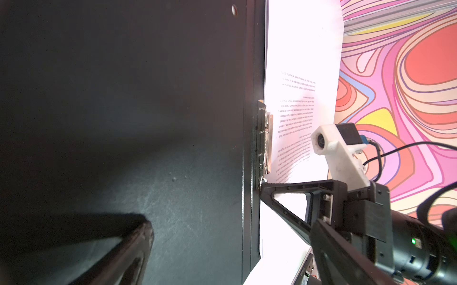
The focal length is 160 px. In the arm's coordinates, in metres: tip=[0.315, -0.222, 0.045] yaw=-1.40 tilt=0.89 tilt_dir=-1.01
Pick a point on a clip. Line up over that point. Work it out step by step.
Clip: pixel (262, 145)
Spot straight below the gripper: (189, 207)
Error right in the image ≈ 0.105 m
Error up in the image ≈ 0.029 m
Image right, in the arm's axes = (cos(yaw), sin(yaw)) = (cos(-1.40), sin(-1.40)) = (0.170, -0.985)
Image up, in the arm's axes = (-sin(yaw), cos(yaw)) = (0.985, 0.170)
Move = error right * image right + error up * image up = 0.105 * (0.170, -0.985) + 0.029 * (0.985, 0.170) = (0.046, -0.098) m
Target = tip + move = (0.315, -0.222) + (0.046, -0.098) = (0.361, -0.320) m
Distance to move = sqrt(0.046^2 + (-0.098)^2) = 0.108 m
Lined up before moving (within 0.02 m)? 0.108 >= 0.02, so no
